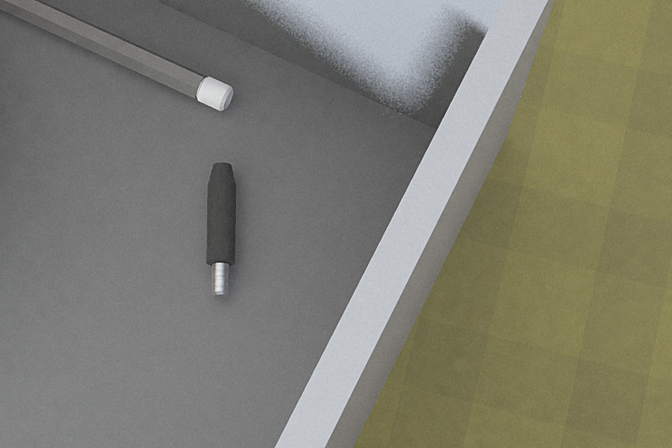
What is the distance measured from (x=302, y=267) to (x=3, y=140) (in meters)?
0.109

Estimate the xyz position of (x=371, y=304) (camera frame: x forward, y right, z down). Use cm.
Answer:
(29.4, 0.8, 1.8)

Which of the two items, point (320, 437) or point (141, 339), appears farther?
point (141, 339)

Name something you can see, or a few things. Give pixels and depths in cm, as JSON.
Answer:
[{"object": "plug", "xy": [221, 226], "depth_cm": 41.3}]

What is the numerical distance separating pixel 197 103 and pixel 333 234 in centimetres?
6.5

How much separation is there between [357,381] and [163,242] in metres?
0.148

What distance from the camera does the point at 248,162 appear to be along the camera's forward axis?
43.0 centimetres

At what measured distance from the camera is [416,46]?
38.5 cm

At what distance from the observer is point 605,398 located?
0.409 meters

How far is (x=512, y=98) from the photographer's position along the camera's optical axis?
1.196ft

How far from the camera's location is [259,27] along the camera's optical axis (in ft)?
1.401

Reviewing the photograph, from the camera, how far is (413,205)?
0.990 feet

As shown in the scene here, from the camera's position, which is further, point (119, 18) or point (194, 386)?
point (119, 18)

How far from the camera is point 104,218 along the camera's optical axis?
1.389 feet

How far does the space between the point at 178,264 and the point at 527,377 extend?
11.7cm

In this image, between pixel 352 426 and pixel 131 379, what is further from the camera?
pixel 131 379

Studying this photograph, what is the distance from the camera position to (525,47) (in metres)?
0.319

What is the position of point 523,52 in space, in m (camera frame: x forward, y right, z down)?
(0.323, 0.047, -0.043)
